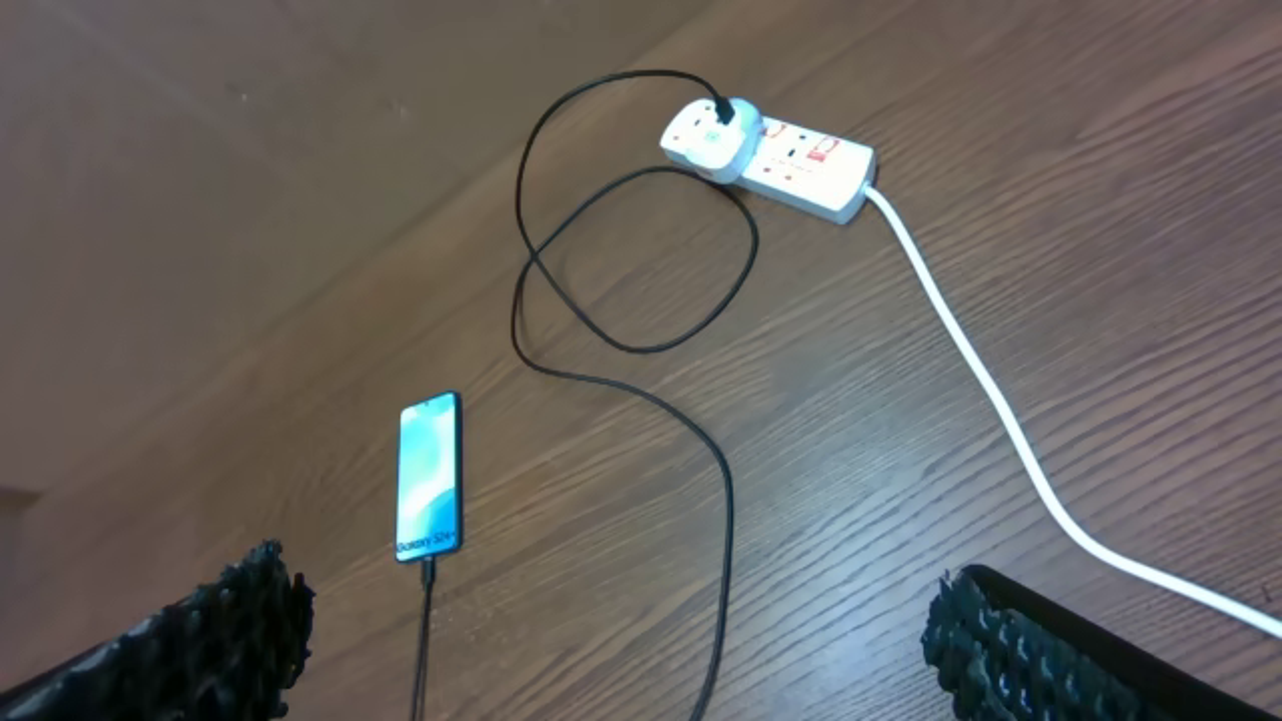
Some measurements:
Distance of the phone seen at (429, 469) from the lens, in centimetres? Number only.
63.1
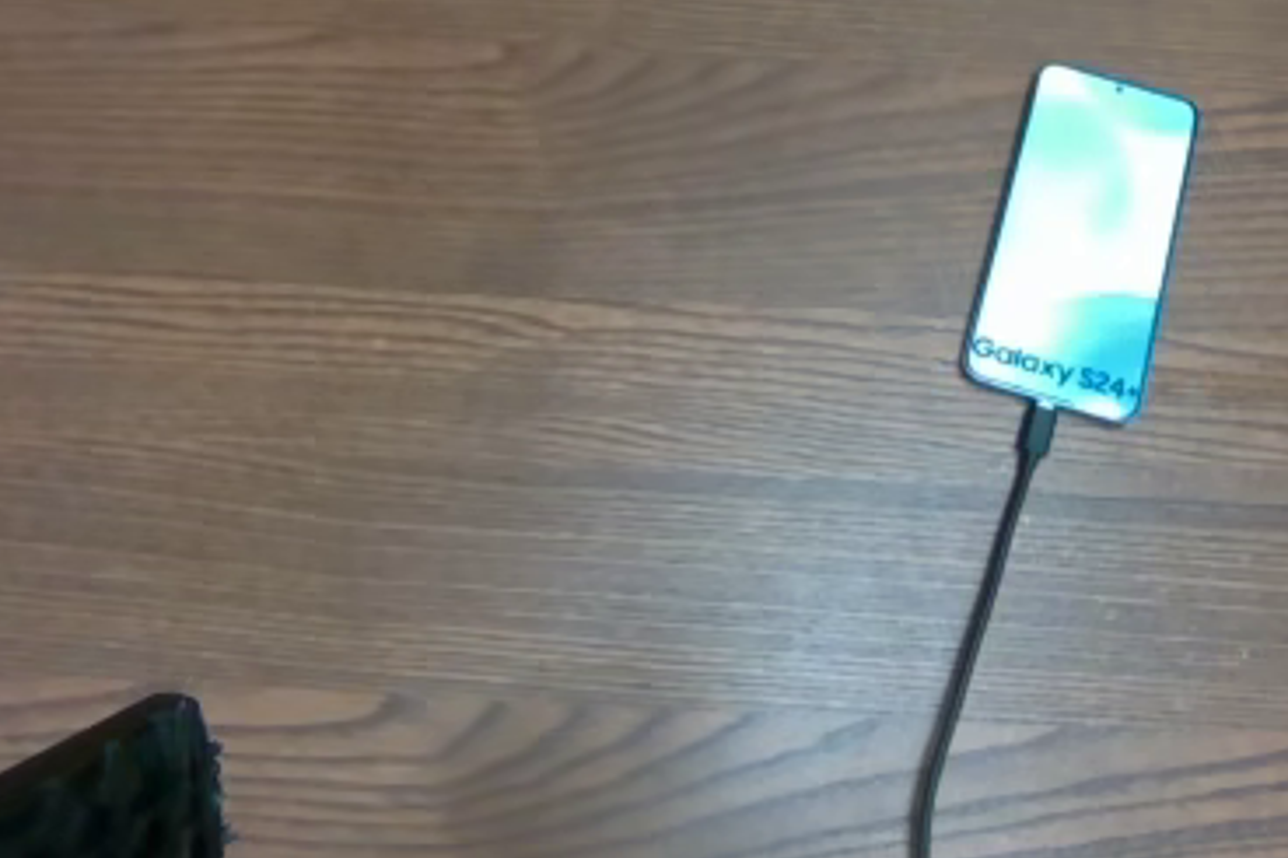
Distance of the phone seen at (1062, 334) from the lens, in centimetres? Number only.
47.6
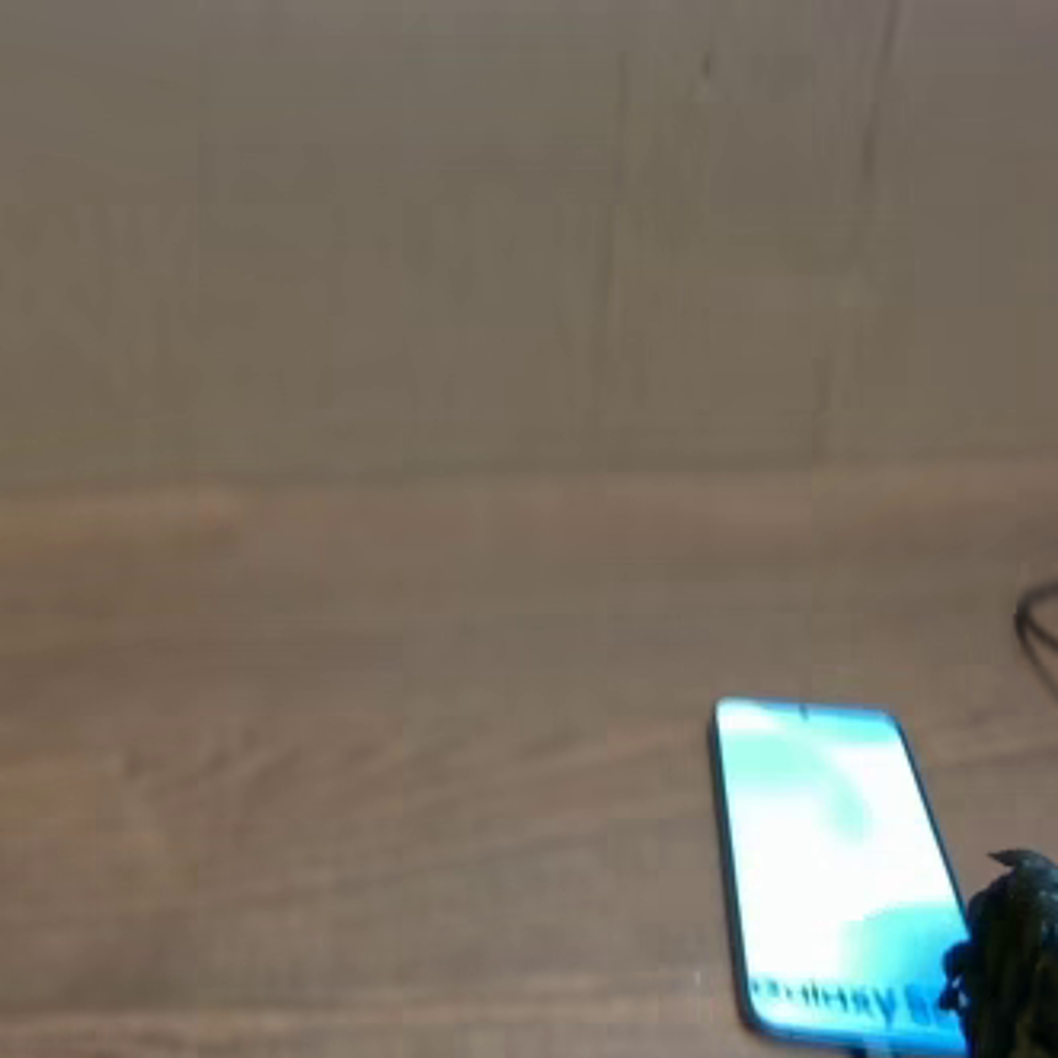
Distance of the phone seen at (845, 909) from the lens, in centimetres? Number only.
34.3
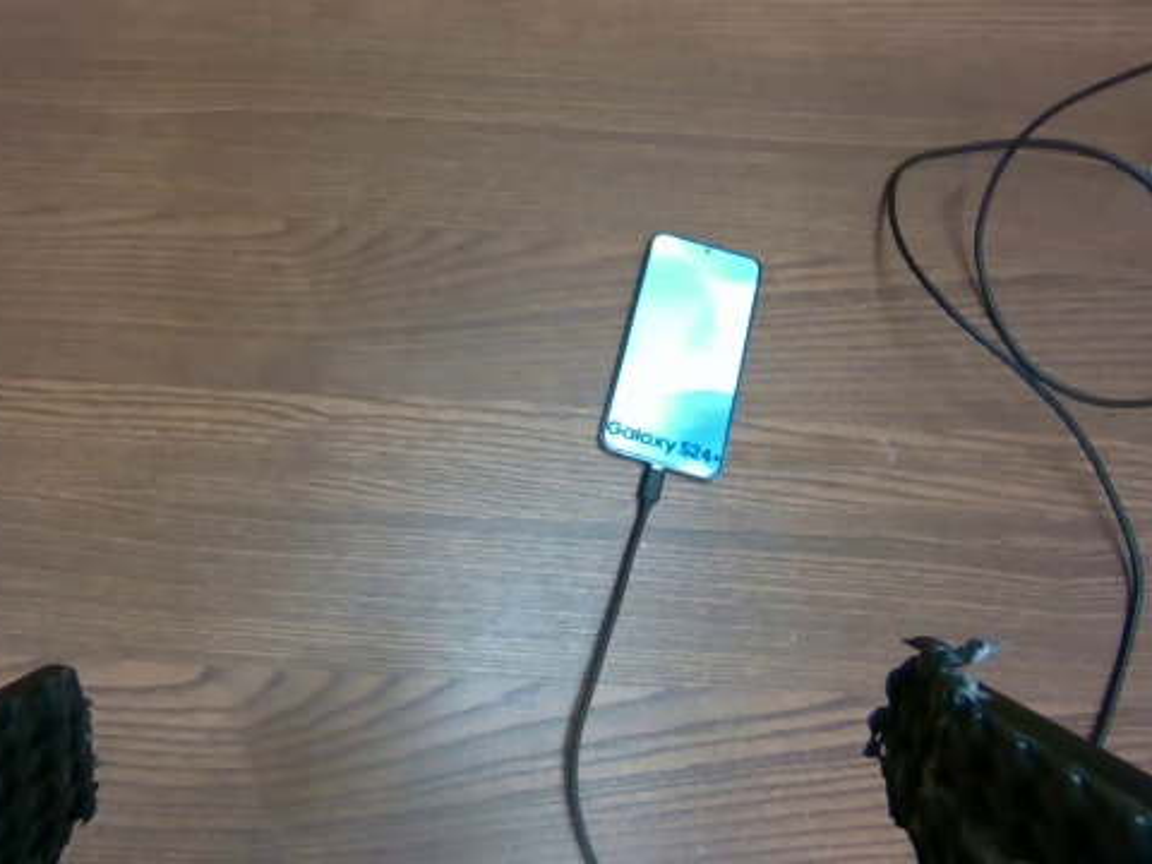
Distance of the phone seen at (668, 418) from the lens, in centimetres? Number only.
47.6
